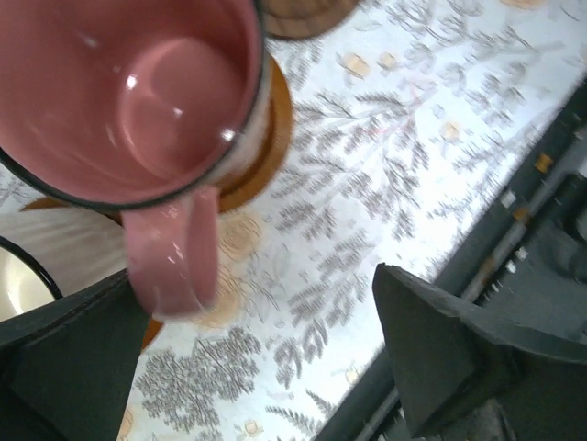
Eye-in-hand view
Estimate the distance from the camera to the brown coaster at (269, 138). Tell me briefly. Answer: Close to 22.1 cm.
Estimate the distance from the camera to the spot at pixel (459, 325). Tell me briefly. Answer: Close to 8.9 cm.
Estimate the distance from the camera to the spot at pixel (349, 371). Tell me briefly. Answer: Close to 25.0 cm.
Estimate the distance from the camera to the spot at pixel (357, 274). Tell me briefly. Answer: Close to 24.4 cm.
Estimate the distance from the camera to the spot at pixel (330, 132). Tell me briefly. Answer: Close to 23.3 cm.
Estimate the distance from the camera to the spot at pixel (583, 248). Tell me briefly. Answer: Close to 24.6 cm.
i need the depth for the spot at pixel (377, 178)
Tell me briefly. Answer: The camera is 23.8 cm from the spot at pixel (377, 178).
What depth does the camera see the spot at pixel (205, 328) at? Tell me briefly. Answer: Estimated at 24.2 cm.
